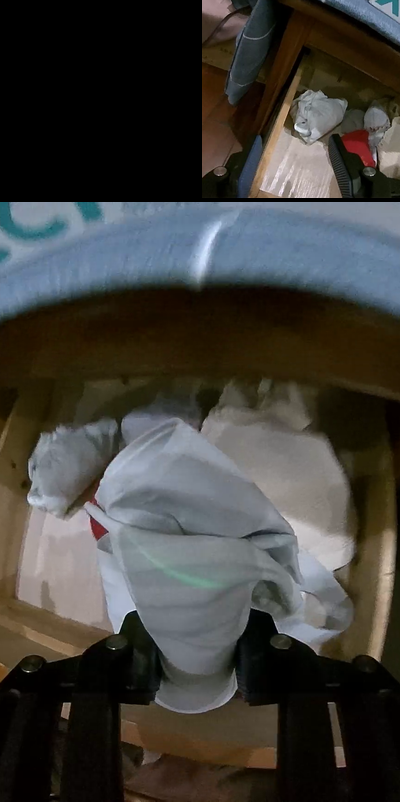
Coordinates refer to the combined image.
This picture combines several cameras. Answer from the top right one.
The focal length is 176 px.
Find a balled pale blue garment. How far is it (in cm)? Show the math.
Location: (319, 116)
Opposite edges: (303, 93), (331, 129)
Size in the image = sqrt((331 - 303)^2 + (129 - 93)^2) = 46 px
True size ≈ 8.1 cm
Depth = focal length * true size / size in the image = 176 * 8.1 / 46 = 31.0 cm
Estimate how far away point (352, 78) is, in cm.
38.5
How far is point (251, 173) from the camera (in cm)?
8.6
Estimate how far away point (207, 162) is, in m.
0.435
